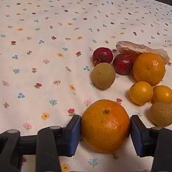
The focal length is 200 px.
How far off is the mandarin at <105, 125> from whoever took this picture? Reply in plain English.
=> Close to 13.5 centimetres.
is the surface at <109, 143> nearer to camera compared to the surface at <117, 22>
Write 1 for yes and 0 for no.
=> 1
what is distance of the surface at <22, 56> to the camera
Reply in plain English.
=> About 22.3 centimetres.
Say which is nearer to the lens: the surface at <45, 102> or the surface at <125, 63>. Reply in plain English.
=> The surface at <45, 102> is closer to the camera.
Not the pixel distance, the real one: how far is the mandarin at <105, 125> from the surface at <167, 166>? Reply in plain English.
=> Straight line: 7.2 centimetres.
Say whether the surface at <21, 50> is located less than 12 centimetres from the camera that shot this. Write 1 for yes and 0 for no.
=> 0
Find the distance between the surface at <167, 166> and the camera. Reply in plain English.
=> Somewhere near 6.5 centimetres.
